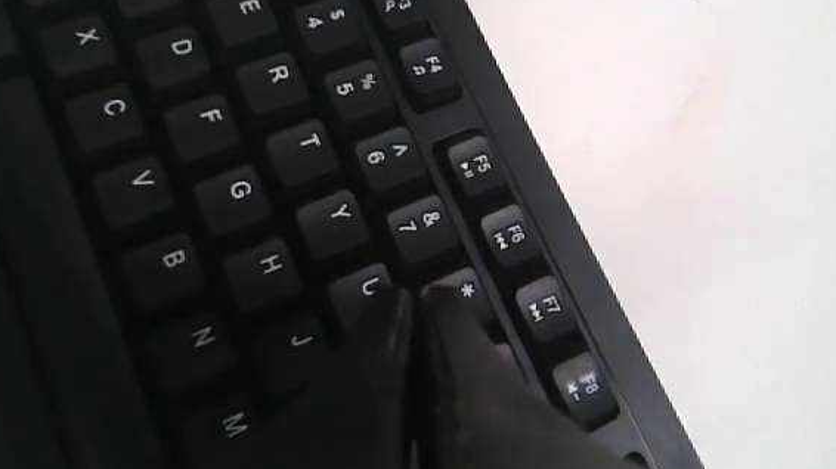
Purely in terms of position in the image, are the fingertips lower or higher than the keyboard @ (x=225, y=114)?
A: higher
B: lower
B
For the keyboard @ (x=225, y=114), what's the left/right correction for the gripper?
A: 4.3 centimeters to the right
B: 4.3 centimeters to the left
B
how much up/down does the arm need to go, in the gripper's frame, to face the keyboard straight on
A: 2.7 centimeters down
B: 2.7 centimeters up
B
